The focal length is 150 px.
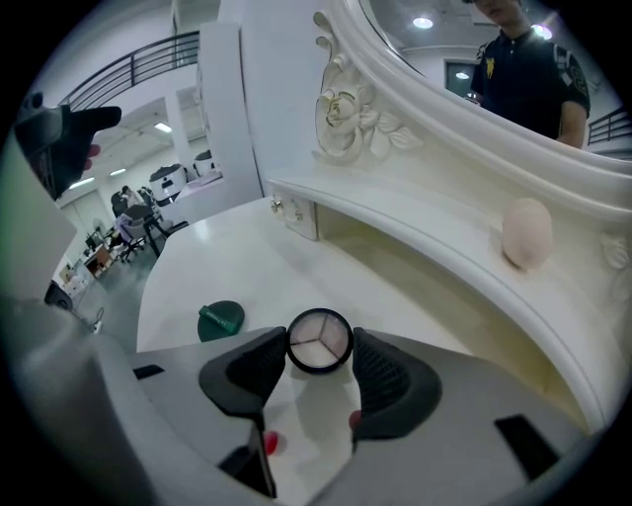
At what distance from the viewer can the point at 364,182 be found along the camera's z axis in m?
0.172

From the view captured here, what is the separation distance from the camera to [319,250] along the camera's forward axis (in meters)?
0.219

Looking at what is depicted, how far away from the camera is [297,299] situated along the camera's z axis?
158 mm

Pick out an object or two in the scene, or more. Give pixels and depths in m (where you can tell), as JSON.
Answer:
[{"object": "round three-pan compact", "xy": [319, 340]}, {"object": "white counter", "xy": [228, 258], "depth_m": 0.220}]

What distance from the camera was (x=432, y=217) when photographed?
9.7 cm

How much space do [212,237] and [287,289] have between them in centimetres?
22.9

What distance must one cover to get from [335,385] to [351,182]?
0.208 metres

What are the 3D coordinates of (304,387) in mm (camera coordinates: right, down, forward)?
(-11, 104, 94)

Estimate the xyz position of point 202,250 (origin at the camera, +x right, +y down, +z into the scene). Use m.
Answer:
(-0.222, -0.009, 0.243)

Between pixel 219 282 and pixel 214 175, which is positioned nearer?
pixel 219 282

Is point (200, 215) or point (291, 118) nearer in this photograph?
point (291, 118)

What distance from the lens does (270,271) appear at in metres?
0.194

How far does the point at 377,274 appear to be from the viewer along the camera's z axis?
0.178m

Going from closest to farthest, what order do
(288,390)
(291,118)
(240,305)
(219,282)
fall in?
(288,390), (240,305), (219,282), (291,118)

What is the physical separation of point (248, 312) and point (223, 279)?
0.075m

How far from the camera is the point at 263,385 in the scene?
6.5 cm

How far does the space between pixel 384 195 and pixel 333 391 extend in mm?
177

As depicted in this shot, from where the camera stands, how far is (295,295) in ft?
0.533
